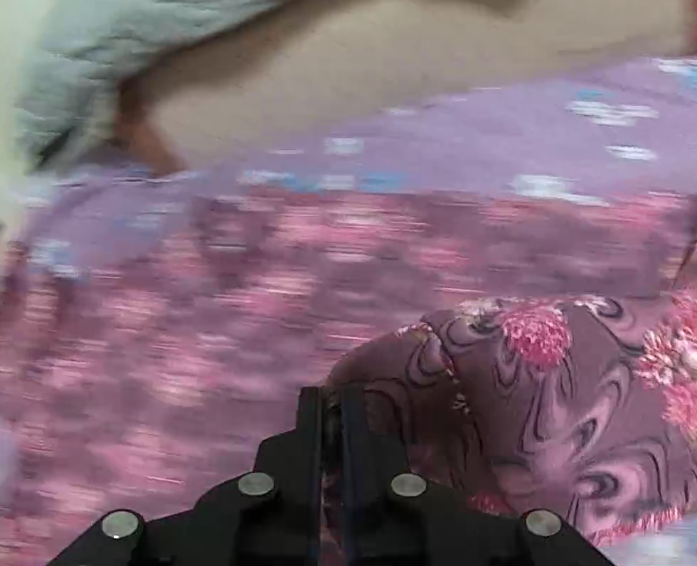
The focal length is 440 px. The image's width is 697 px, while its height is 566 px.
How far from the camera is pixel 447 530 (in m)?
0.07

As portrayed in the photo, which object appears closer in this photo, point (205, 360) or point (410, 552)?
point (410, 552)

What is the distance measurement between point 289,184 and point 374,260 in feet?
0.52

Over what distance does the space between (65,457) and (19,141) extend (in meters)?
0.44

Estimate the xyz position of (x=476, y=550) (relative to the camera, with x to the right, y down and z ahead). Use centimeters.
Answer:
(2.2, 4.4, 6.1)

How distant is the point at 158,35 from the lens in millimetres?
349

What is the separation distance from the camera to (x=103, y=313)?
35.2 centimetres

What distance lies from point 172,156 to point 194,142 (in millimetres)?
43

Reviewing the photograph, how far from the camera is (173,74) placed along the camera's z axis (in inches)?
17.06

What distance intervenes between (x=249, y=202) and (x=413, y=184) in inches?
5.42

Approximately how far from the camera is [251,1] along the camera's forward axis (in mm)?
328

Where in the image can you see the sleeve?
(651, 388)

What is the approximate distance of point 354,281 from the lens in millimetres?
263

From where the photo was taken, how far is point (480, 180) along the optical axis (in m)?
0.29

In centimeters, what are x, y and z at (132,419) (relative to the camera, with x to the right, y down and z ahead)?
(-14.9, 9.5, 26.8)

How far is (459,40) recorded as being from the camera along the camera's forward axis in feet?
1.19

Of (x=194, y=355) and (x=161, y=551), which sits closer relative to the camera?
(x=161, y=551)

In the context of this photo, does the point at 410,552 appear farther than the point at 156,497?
No
